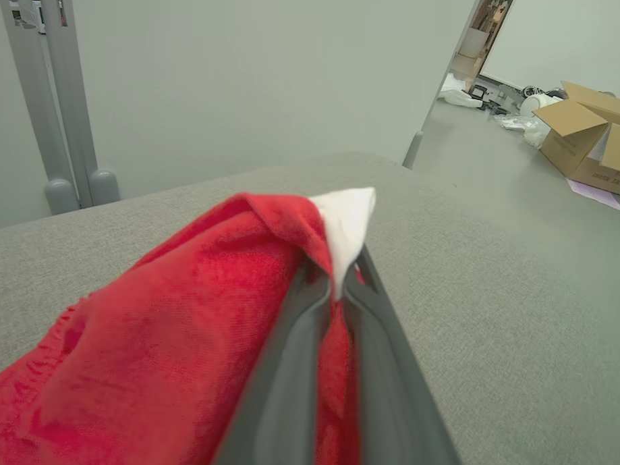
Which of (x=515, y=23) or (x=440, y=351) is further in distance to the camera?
(x=515, y=23)

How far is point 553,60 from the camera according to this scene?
2744 millimetres

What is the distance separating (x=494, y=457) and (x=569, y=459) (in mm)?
70

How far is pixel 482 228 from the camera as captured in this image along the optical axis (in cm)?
45.5

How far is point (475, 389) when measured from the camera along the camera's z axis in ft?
0.839

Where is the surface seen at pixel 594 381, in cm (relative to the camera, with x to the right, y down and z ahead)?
(26.5, 14.0, 28.9)

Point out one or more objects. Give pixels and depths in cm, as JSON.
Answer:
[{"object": "open cardboard box", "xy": [618, 144], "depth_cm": 146.3}]

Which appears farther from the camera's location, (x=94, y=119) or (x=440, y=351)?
(x=94, y=119)

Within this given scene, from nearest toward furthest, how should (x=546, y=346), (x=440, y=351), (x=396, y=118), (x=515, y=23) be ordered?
(x=440, y=351) < (x=546, y=346) < (x=396, y=118) < (x=515, y=23)

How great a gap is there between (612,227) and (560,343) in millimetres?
1499

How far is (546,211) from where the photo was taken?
4.434 feet

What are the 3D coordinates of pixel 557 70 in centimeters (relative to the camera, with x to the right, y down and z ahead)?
(219.9, -144.0, 273.7)

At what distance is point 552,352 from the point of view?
304 millimetres

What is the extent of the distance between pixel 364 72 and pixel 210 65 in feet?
1.312

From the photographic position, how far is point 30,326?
0.218 m

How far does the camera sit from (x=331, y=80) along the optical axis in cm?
76.4

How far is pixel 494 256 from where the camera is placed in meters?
0.405

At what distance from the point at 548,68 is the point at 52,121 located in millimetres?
3671
